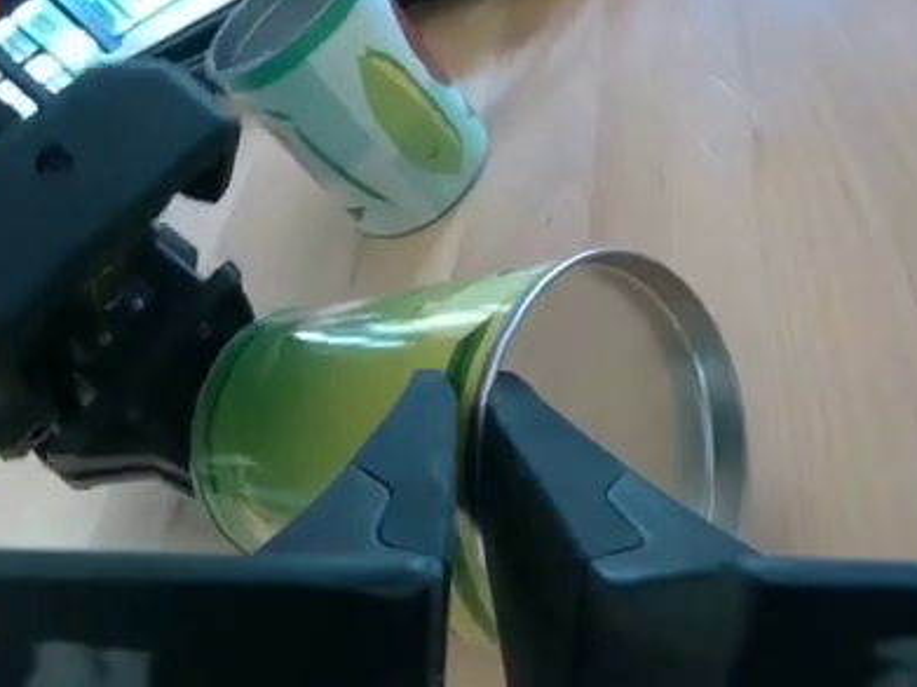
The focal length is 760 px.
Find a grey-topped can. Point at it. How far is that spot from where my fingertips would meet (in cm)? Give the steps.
Where the fingertips would meet: at (461, 406), depth ≈ 11.0 cm
Grey-topped can: at (320, 57), depth ≈ 23.0 cm
Forward = object depth - fingertip depth = 23.0 - 11.0 = 12.0 cm
Right of the fingertips ≈ -3.2 cm
Down from the fingertips ≈ -8.4 cm
Straight-line distance = √(forward² + right² + down²) = √(12.0² + (-3.2)² + (-8.4)²) = 15.0 cm
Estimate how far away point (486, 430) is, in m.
0.09
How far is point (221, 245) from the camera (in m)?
0.38
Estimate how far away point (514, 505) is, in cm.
7.8
